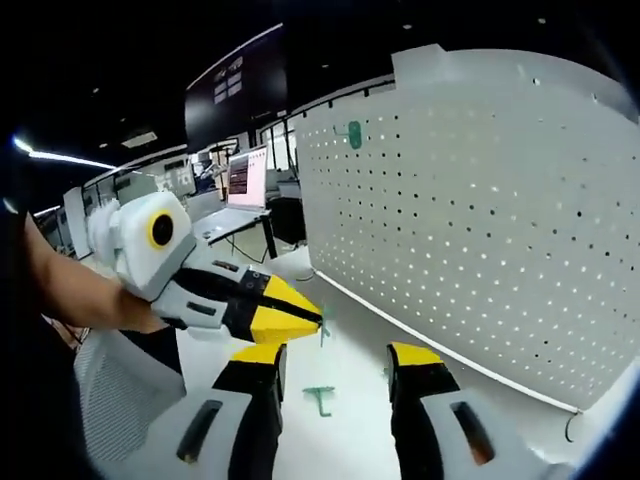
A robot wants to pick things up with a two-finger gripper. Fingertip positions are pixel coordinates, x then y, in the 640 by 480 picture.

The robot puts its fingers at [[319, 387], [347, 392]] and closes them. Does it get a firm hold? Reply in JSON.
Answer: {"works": false, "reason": "finger_hits_object"}

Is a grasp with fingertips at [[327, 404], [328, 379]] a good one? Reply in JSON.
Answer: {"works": true}

